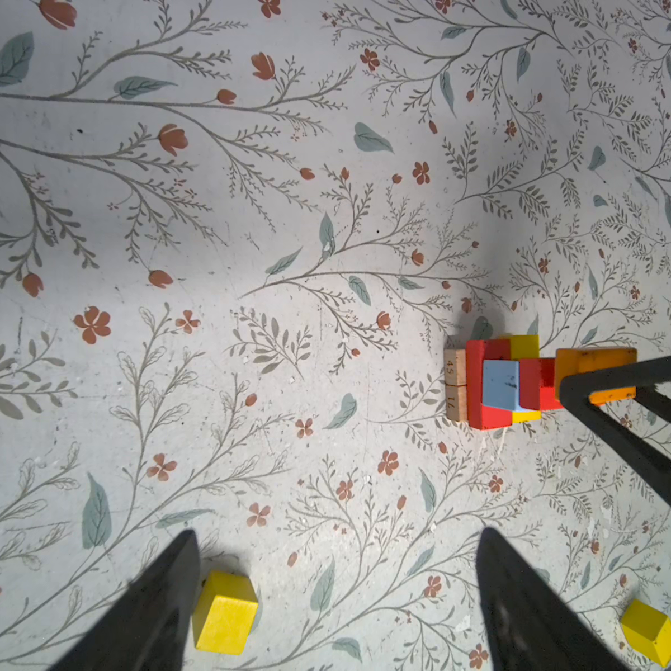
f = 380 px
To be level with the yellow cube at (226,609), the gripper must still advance 55 mm.
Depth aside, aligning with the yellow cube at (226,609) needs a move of 56 mm to the left and 118 mm down.
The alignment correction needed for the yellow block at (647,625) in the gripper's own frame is 292 mm to the right and 296 mm down.
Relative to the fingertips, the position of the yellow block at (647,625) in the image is lower.
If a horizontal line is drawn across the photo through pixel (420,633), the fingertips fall above it.
